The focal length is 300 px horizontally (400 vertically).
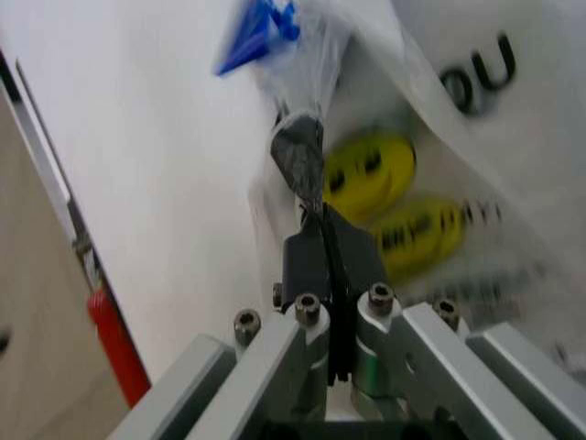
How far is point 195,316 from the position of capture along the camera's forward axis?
615 mm

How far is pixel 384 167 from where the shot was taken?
0.967 feet

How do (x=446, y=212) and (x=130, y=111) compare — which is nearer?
(x=446, y=212)

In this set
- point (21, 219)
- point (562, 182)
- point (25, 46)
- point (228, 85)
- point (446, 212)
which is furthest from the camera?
point (21, 219)

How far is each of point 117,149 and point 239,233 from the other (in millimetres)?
334

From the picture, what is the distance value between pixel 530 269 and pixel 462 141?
0.103 metres

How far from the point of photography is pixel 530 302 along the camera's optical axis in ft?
0.869

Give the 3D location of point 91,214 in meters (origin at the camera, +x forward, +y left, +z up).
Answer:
(0.764, 0.517, 0.019)

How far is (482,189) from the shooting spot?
0.262m

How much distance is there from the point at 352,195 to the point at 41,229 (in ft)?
6.610

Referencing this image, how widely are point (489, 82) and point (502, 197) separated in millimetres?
75

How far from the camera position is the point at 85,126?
658 mm

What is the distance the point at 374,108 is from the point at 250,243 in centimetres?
25.0

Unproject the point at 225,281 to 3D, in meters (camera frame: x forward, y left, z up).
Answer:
(0.526, 0.114, -0.077)

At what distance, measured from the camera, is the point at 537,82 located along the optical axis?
0.217m

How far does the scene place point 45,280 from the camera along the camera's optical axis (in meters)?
1.665

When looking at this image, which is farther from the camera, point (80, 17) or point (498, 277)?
point (80, 17)

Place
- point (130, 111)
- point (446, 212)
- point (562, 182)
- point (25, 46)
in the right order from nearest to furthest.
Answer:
point (562, 182)
point (446, 212)
point (130, 111)
point (25, 46)

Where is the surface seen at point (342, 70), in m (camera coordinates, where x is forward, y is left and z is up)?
(0.300, -0.053, 0.116)

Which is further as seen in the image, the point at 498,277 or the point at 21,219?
the point at 21,219

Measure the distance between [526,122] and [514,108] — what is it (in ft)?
0.041

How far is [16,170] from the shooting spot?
5.258ft

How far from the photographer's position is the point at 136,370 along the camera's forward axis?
873mm
